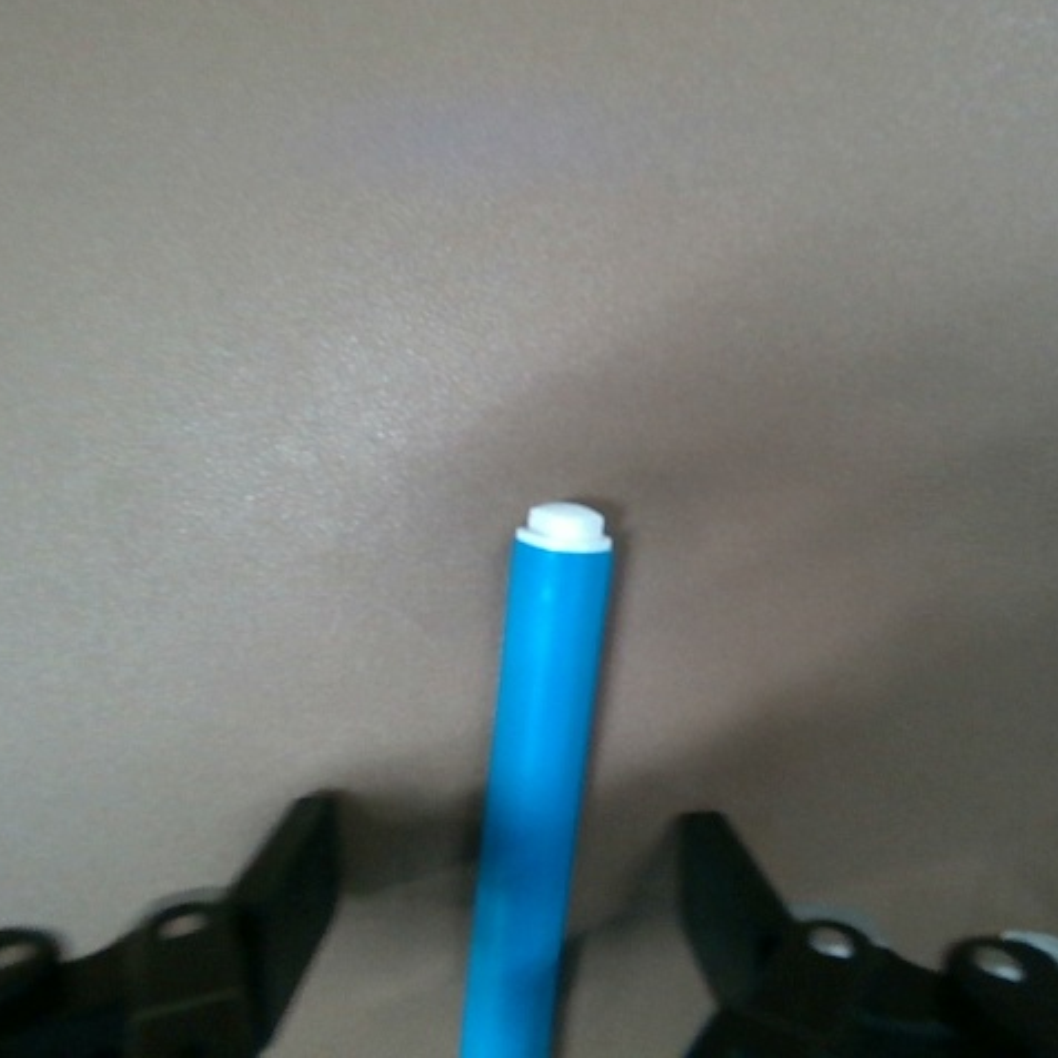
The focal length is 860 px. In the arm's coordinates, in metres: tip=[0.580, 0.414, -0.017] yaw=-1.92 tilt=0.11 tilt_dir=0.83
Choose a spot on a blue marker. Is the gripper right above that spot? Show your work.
Blue marker: pixel (561, 563)
Spot straight below the gripper: (518, 841)
Gap right in the image ≈ 0.012 m
Gap up in the image ≈ 0.057 m
Image right, in the arm's axes = (cos(yaw), sin(yaw)) = (cos(-1.92), sin(-1.92)) = (-0.342, -0.940)
Image up, in the arm's axes = (-sin(yaw), cos(yaw)) = (0.940, -0.342)
Move = gap right × image right + gap up × image up = 0.012 × (-0.342, -0.940) + 0.057 × (0.940, -0.342) = (0.049, -0.031) m
Goal = tip + move = (0.580, 0.414) + (0.049, -0.031) = (0.629, 0.383) m
Distance to move = √(0.049² + (-0.031)²) = 0.058 m
Lined up (within 0.02 m)? 0.058 ≥ 0.02, so no
